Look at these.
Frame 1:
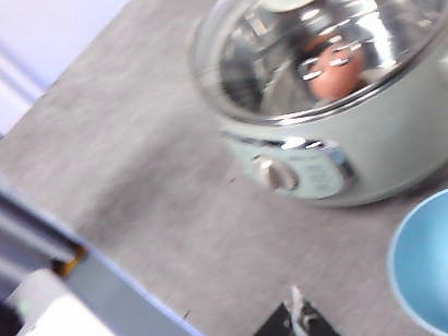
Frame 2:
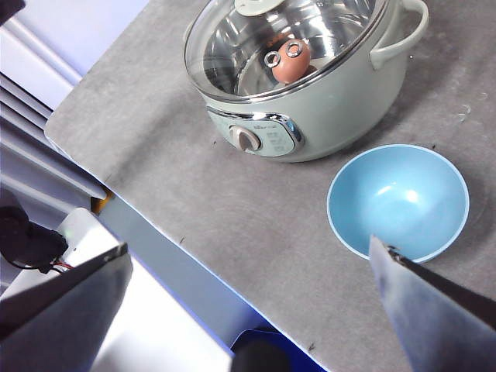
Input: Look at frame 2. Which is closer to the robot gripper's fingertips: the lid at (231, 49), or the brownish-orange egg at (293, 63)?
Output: The brownish-orange egg
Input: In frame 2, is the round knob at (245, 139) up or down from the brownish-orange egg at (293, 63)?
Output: Down
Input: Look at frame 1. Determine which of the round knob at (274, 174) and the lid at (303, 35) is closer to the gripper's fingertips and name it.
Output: The round knob
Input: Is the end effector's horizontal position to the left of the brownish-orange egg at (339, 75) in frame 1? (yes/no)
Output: Yes
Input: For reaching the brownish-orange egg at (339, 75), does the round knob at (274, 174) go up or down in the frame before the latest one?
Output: Up
